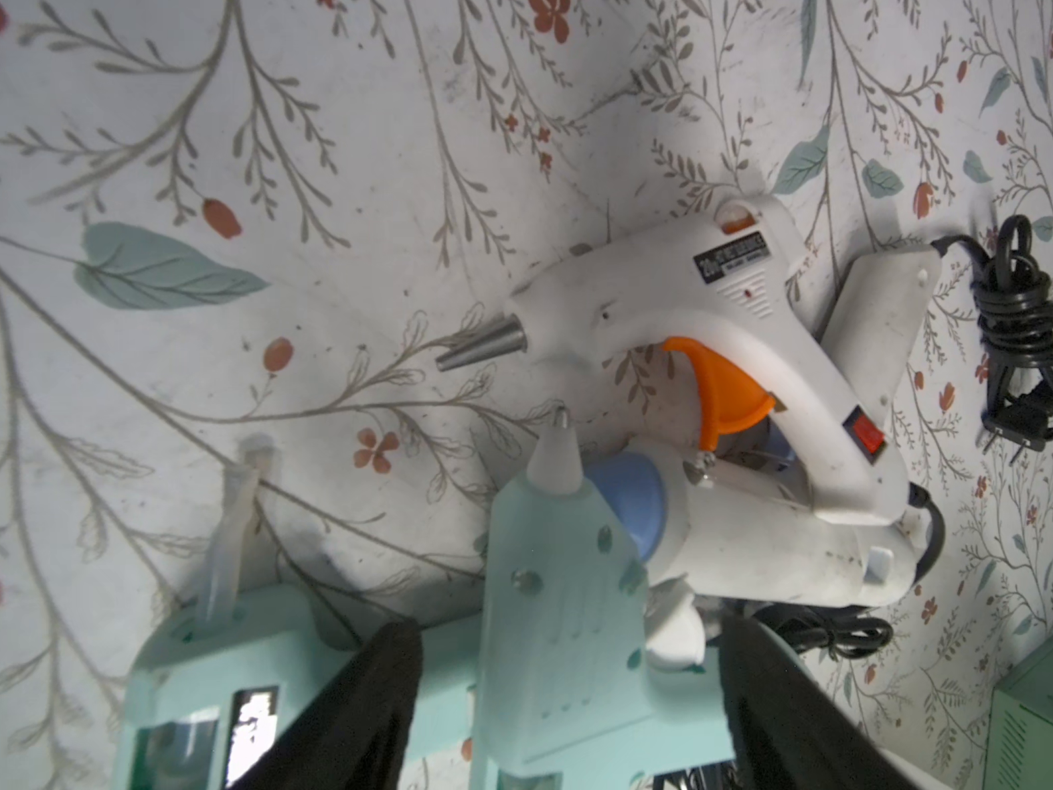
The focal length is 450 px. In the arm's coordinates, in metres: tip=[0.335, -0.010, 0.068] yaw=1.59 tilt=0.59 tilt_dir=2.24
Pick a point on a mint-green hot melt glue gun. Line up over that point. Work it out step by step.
Mint-green hot melt glue gun: pixel (561, 613)
Going straight down, the gripper lands at: (563, 641)
Gap right in the picture: about 0.000 m
Gap up in the picture: about 0.006 m
Picture right, in the arm's axes = (cos(yaw), sin(yaw)) = (cos(1.59), sin(1.59)) = (-0.019, 1.000)
Picture up, in the arm's axes = (-sin(yaw), cos(yaw)) = (-1.000, -0.019)
Move = gap right * picture right + gap up * picture up = 0.000 * (-0.019, 1.000) + 0.006 * (-1.000, -0.019) = (-0.006, 0.000) m
New position = tip + move = (0.335, -0.010) + (-0.006, 0.000) = (0.329, -0.010) m
Distance to move = sqrt((-0.006)^2 + 0.000^2) = 0.006 m
Already lined up (within 0.02 m)? 0.006 < 0.02, so yes
